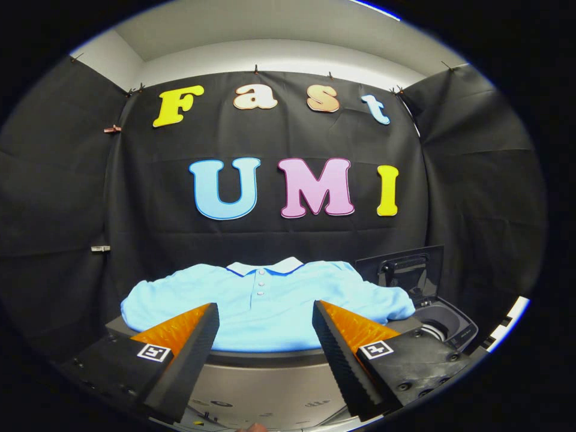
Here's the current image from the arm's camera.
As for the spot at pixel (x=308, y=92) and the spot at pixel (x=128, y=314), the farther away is the spot at pixel (x=308, y=92).
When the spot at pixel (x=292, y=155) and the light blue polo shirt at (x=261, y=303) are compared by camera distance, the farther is the spot at pixel (x=292, y=155).
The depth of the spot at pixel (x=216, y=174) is 32 in.
